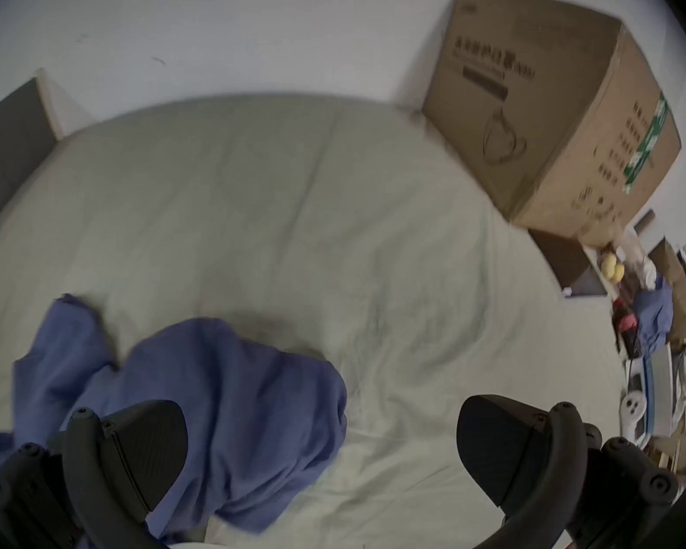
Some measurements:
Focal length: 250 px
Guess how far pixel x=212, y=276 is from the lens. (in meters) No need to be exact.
Roughly 0.25 m from the viewpoint.

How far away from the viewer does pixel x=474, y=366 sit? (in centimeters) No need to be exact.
Maybe 25 cm.

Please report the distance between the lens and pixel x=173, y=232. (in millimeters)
Approximately 272 mm.

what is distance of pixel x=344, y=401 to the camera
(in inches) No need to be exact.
Looks like 8 in.

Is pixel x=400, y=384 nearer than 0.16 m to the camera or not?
no

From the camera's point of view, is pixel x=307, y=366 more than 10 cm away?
yes

